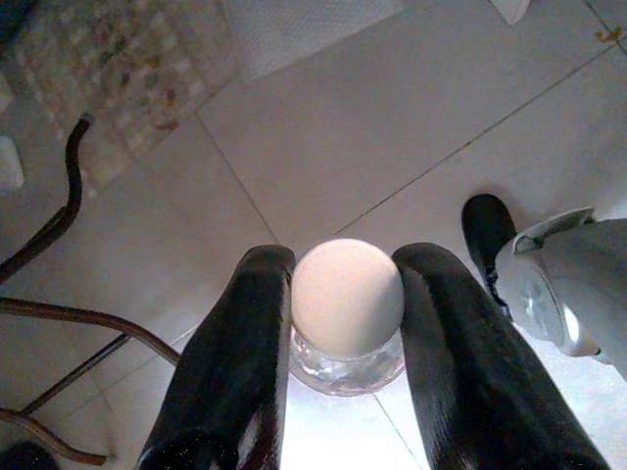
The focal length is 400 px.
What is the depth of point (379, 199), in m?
0.645
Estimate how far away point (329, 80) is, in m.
0.653
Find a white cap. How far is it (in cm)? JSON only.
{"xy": [347, 284], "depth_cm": 8.6}
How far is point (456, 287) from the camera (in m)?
0.074
